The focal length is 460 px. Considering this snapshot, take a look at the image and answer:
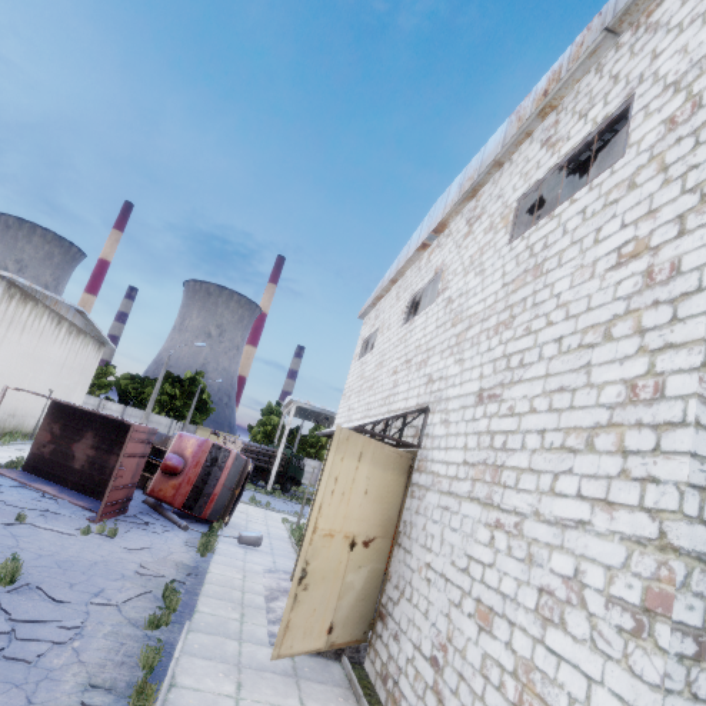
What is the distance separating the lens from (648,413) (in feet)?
14.3

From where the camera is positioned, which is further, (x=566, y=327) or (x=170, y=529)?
(x=170, y=529)

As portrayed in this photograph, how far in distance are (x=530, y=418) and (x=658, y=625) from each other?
9.56ft

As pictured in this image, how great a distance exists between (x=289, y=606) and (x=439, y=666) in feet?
8.13

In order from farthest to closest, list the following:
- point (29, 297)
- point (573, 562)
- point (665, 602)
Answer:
point (29, 297), point (573, 562), point (665, 602)

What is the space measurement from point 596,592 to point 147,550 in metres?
11.9

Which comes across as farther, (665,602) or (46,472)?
(46,472)

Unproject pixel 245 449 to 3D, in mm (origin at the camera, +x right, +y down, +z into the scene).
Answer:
(-9294, 8359, 39064)

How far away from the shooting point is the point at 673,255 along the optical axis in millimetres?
4708

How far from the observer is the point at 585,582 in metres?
4.38

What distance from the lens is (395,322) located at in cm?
1610

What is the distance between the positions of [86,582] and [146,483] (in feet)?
43.4

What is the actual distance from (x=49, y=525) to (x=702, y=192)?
15.3m

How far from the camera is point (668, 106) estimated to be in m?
5.59

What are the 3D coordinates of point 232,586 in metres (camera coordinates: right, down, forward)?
(-3.08, 5.97, 11.45)

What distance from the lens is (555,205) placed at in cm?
1192

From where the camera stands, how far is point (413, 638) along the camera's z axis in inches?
288

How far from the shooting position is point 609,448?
4.66 m

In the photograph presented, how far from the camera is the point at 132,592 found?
30.0ft

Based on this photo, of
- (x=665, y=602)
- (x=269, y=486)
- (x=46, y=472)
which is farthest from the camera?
(x=269, y=486)

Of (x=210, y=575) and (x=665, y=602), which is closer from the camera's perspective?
(x=665, y=602)

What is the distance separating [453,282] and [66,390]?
32.4 metres

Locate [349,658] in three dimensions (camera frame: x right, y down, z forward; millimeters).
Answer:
(-71, 6067, 8884)
